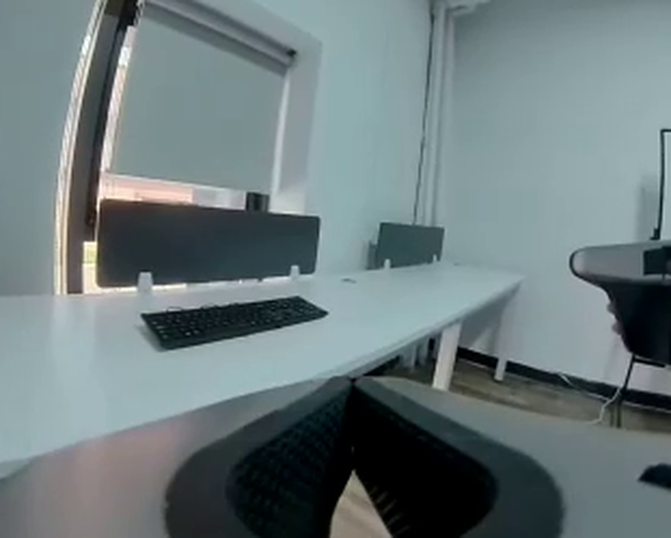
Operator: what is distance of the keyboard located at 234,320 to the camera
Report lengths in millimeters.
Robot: It's about 696 mm away.
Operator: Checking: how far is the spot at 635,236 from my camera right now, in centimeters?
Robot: Looks like 160.1 cm.
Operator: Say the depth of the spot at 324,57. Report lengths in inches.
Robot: 48.2 in, roughly.
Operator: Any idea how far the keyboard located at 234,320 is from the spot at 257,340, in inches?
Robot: Somewhere around 2.9 in.
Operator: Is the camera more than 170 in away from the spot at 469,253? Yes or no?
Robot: no
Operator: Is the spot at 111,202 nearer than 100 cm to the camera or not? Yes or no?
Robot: yes
